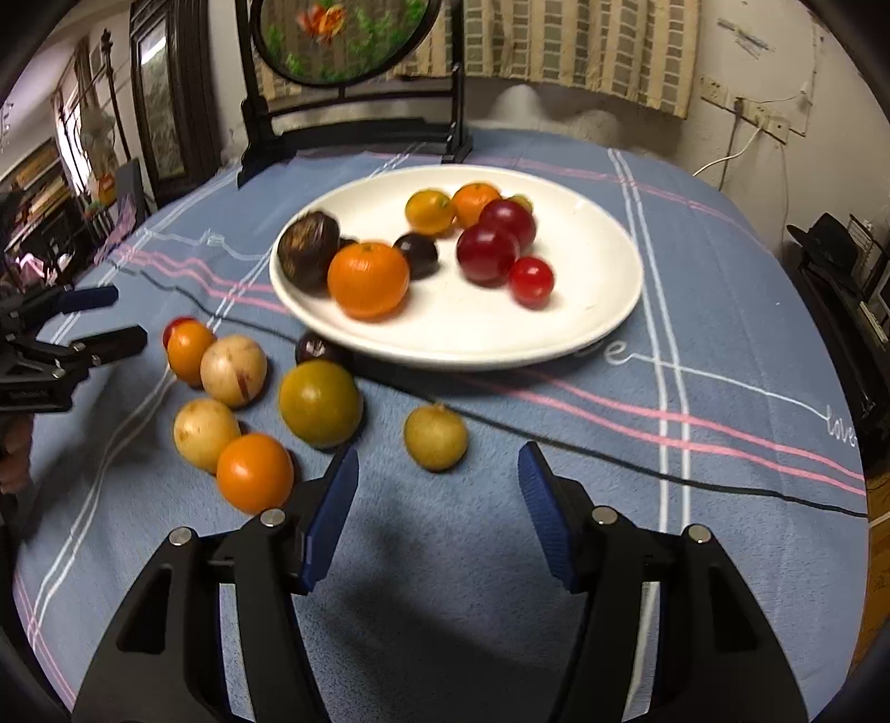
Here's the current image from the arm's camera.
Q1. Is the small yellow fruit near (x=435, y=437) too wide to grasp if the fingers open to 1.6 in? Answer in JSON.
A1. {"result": false}

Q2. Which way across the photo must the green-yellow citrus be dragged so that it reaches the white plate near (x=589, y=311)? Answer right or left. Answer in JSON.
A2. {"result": "right"}

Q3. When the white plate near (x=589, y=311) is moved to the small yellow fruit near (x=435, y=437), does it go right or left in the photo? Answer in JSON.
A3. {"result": "left"}

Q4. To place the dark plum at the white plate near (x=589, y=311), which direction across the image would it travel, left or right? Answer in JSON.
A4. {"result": "right"}

